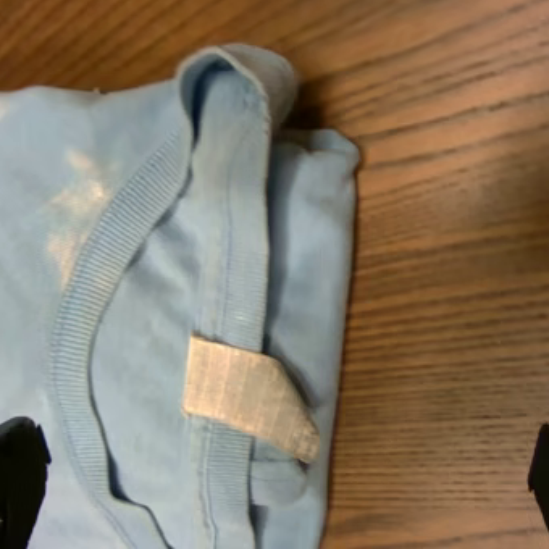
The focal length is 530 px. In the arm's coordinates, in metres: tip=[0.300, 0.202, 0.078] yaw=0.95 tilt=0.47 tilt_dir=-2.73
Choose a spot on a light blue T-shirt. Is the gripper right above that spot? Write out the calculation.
Light blue T-shirt: at (141, 217)
Spot straight below the gripper: (398, 314)
Error right in the picture: about -0.081 m
Error up in the picture: about 0.031 m
Picture right, in the arm's axes = (cos(yaw), sin(yaw)) = (cos(0.95), sin(0.95)) = (0.582, 0.813)
Picture up, in the arm's axes = (-sin(yaw), cos(yaw)) = (-0.813, 0.582)
Move = error right * picture right + error up * picture up = -0.081 * (0.582, 0.813) + 0.031 * (-0.813, 0.582) = (-0.072, -0.048) m
Goal = tip + move = (0.300, 0.202) + (-0.072, -0.048) = (0.228, 0.154) m
Distance to move = sqrt((-0.072)^2 + (-0.048)^2) = 0.087 m
Lined up (within 0.02 m)? 0.087 >= 0.02, so no
